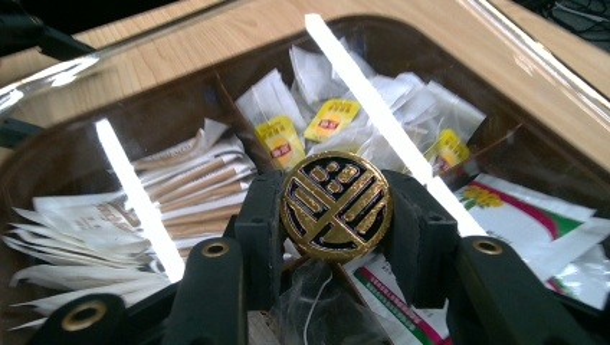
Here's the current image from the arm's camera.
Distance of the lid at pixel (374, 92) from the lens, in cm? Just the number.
18.5
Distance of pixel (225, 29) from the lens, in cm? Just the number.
31.2
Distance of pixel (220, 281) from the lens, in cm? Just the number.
5.8
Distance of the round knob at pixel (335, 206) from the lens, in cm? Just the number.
9.0
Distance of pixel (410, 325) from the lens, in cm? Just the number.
12.6
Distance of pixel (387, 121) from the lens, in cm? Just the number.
17.1
